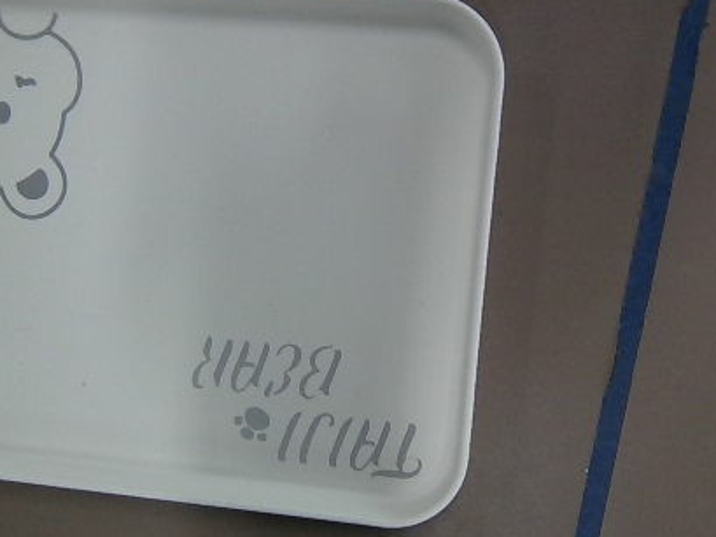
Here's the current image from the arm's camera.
Input: the depth at the spot at (41, 403)?
[A] 37 cm
[B] 73 cm
[C] 19 cm
[D] 145 cm
Output: [A] 37 cm
Input: how far away is the spot at (368, 341) from the camera in this shot
[A] 35 cm
[B] 54 cm
Output: [A] 35 cm
Input: What distance separates the spot at (202, 480) from the camera?
[A] 36 cm
[B] 18 cm
Output: [A] 36 cm
Input: Estimate depth: the spot at (508, 530).
[A] 19 cm
[B] 35 cm
[C] 10 cm
[D] 63 cm
Output: [B] 35 cm
Input: What's the camera depth reading for the spot at (618, 432)?
[A] 34 cm
[B] 21 cm
Output: [A] 34 cm
Input: please estimate depth for the spot at (571, 240)
[A] 34 cm
[B] 16 cm
Output: [A] 34 cm
